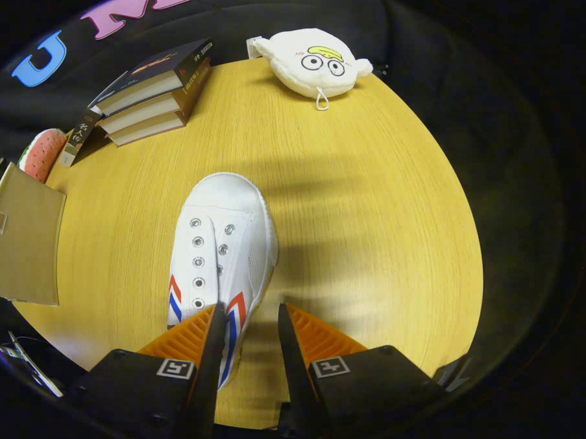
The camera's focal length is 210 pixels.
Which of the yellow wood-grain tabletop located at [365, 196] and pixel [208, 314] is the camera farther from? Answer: yellow wood-grain tabletop located at [365, 196]
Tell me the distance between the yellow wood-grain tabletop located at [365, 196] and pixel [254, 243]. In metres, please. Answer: 0.141
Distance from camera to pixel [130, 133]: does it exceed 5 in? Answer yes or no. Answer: yes
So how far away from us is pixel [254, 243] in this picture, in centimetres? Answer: 16.1
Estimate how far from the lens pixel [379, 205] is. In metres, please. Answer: 0.225
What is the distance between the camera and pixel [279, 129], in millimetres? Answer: 275
